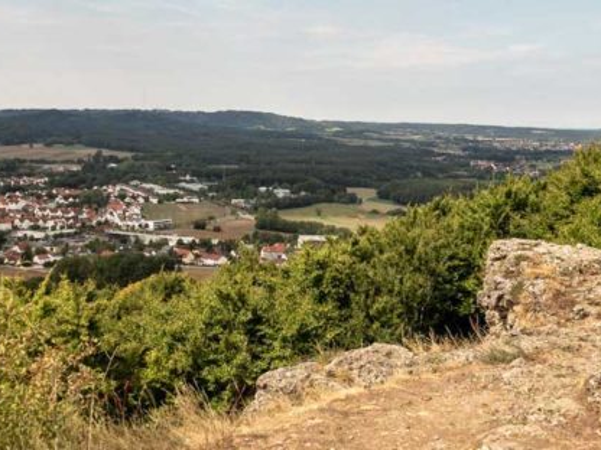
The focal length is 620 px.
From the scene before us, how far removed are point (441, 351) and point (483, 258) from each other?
51.0 ft

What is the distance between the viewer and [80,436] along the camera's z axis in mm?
7575

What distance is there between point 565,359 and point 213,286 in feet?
58.9

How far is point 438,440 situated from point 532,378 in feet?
7.44

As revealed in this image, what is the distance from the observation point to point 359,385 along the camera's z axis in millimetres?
9650

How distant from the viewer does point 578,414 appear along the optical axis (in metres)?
6.91

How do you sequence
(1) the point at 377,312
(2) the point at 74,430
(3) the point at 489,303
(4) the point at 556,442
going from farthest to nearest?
(1) the point at 377,312
(3) the point at 489,303
(2) the point at 74,430
(4) the point at 556,442

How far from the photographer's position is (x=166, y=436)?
7.75 m

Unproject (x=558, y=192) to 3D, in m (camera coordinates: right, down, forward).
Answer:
(11.89, -1.50, 28.47)

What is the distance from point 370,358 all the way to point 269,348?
13.0 metres

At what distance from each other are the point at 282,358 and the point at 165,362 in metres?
4.69

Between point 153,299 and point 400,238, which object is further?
point 153,299

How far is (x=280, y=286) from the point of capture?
1084 inches

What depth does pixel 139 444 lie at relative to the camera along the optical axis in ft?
23.8

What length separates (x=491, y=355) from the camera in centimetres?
1010

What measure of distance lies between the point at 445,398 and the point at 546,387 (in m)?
1.33

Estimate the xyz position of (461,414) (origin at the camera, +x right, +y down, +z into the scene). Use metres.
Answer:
(2.04, 2.41, 7.84)

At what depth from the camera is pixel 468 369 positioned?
983 cm

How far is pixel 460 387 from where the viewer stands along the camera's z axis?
897 centimetres

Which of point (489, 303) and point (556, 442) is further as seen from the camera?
point (489, 303)

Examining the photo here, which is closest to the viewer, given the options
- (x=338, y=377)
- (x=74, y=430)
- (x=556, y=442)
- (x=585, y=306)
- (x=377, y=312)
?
(x=556, y=442)

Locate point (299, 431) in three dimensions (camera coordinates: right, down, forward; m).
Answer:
(-0.01, 2.59, 7.74)
